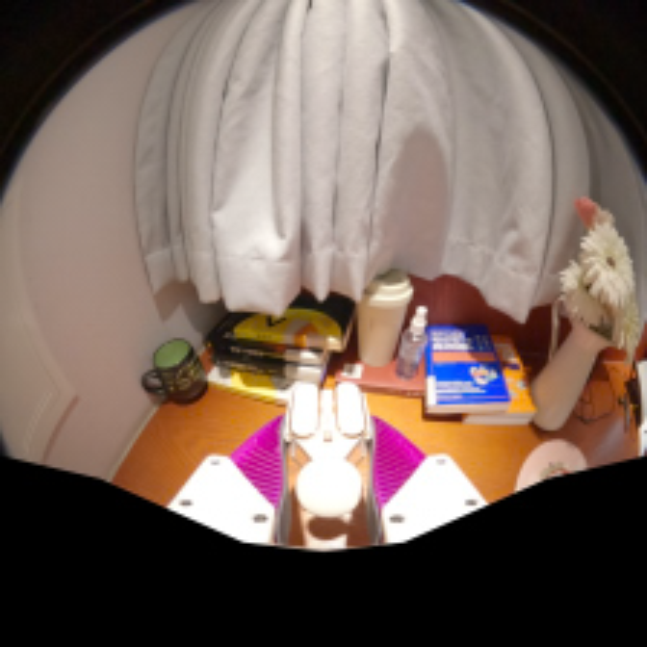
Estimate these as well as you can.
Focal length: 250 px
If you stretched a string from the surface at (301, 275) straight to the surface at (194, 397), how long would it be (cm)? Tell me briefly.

That's roughly 31.7 cm.

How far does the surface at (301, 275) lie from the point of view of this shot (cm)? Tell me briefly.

About 31.7 cm from the camera.

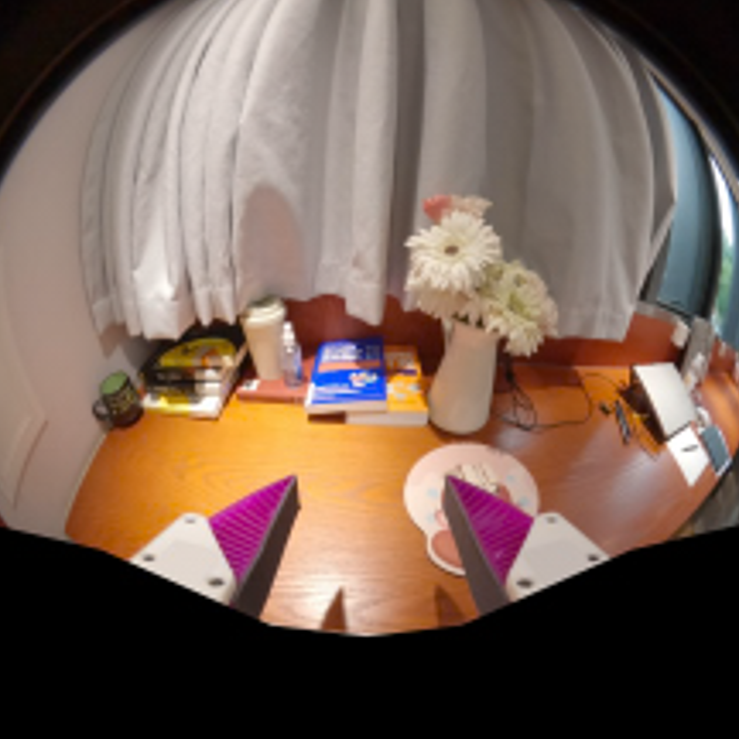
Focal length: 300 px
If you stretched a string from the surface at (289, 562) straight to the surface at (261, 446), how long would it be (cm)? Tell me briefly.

That's roughly 22.1 cm.

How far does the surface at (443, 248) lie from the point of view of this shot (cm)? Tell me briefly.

About 34.7 cm from the camera.

